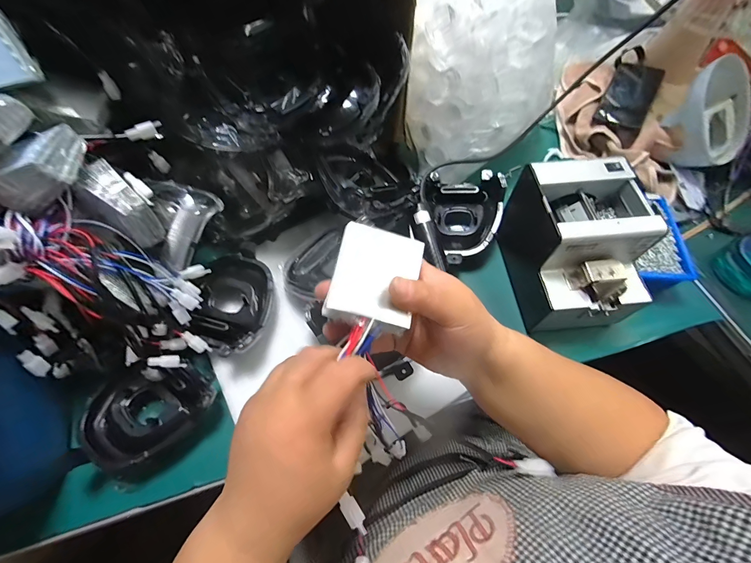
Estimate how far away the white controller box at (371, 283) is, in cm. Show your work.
Opposite edges: (377, 228), (350, 324)
Actual span ≈ 7.5 cm
Span in the image = √((377 − 350)² + (324 − 228)²) = 100 px
Focal length ≈ 330 px
Distance from the camera = focal length × actual span / span in the image = 330 × 7.5 / 100 = 24.8 cm
